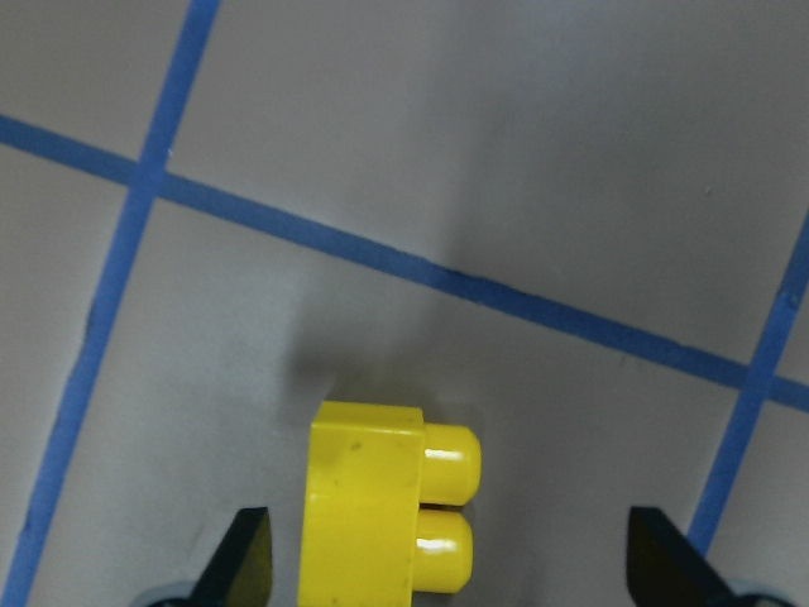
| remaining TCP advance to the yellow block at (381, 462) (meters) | 0.03 |
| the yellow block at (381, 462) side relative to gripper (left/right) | left |
